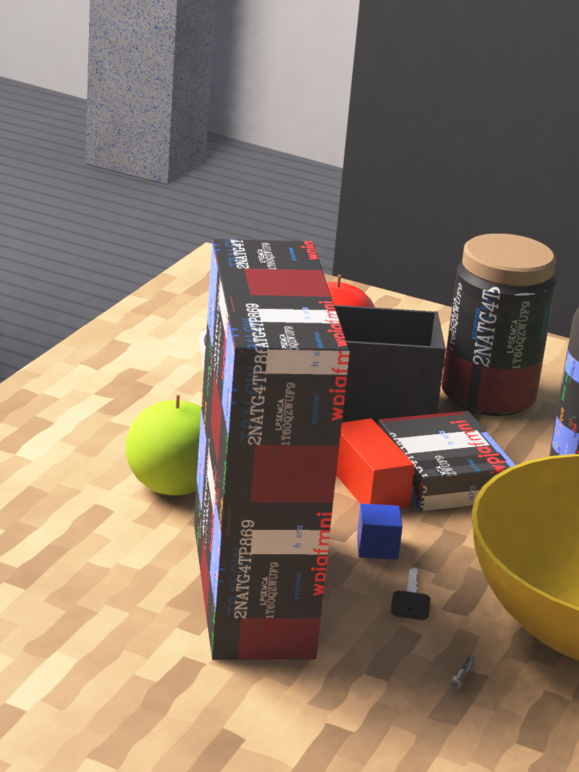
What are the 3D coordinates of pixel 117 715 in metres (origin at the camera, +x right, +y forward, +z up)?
(-0.098, 0.989, -0.188)

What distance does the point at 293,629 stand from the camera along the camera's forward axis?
1.04 metres

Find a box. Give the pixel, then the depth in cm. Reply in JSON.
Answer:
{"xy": [446, 457], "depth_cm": 122.8}

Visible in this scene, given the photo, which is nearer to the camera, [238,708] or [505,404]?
[238,708]

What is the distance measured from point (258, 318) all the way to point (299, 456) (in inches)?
3.21

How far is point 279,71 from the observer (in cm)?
400.7

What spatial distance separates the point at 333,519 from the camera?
3.925ft

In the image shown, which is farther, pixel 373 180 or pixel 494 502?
pixel 373 180

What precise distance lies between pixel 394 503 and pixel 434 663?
176mm

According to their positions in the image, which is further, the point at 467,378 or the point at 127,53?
the point at 127,53

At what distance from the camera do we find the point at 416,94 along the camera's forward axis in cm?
322.6

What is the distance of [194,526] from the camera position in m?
1.17

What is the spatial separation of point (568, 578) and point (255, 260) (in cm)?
30.2

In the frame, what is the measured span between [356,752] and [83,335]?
54.7cm

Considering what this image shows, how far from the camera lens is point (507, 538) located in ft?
3.71

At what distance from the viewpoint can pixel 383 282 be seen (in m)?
3.41

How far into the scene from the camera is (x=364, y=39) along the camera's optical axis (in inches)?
127.10

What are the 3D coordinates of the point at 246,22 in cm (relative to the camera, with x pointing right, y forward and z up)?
(-9.8, 400.0, 84.0)

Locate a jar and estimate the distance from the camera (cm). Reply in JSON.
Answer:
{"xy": [499, 324], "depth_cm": 130.8}
